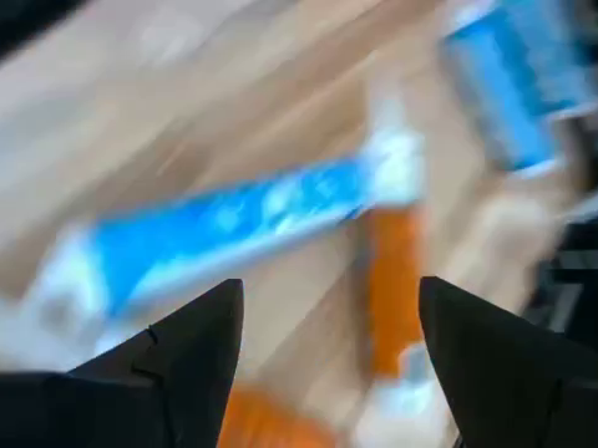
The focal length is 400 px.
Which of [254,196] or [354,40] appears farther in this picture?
[354,40]

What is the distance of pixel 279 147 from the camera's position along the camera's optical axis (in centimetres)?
31.2

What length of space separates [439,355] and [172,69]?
0.245m

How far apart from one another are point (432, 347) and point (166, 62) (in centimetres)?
24.5

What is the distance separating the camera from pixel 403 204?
0.323 m

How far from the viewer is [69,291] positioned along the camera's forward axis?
222mm

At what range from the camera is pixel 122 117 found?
0.245 metres

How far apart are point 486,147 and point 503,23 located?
13.7cm

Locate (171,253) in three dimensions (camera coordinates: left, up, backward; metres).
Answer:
(0.067, -0.015, -0.212)

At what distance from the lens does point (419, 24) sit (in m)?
0.423

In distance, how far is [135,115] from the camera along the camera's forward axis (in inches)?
9.80

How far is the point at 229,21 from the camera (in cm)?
29.1

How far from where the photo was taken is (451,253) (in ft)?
1.429

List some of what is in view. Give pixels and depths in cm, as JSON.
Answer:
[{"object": "orange tube", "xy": [396, 286], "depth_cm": 32.2}, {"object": "blue tube", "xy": [233, 230], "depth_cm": 23.4}]

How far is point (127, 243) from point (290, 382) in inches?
6.80

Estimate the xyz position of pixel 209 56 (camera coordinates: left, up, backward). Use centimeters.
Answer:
(6.2, 11.7, -28.1)

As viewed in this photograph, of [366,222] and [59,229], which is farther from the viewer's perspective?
[366,222]

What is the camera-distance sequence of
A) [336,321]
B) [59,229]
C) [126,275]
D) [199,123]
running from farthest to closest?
[336,321] → [199,123] → [59,229] → [126,275]
